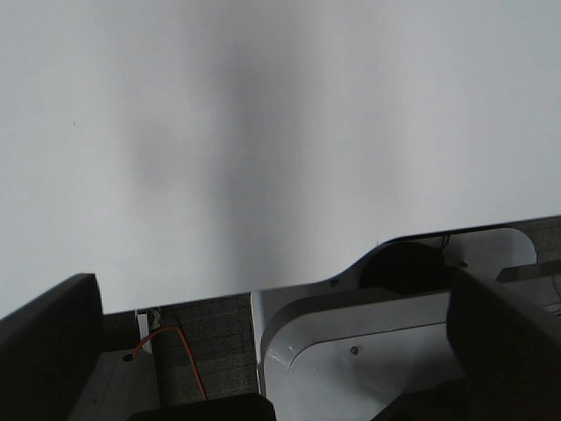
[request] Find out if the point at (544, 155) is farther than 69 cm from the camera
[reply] no
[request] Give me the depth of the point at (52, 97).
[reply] 23.9 cm
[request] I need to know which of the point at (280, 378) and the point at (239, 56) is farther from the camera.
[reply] the point at (280, 378)
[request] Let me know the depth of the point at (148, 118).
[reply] 24.8 cm
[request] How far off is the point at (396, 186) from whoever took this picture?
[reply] 27.6 cm
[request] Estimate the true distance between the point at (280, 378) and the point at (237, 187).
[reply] 28.9 cm
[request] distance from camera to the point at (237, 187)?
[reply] 26.2 cm
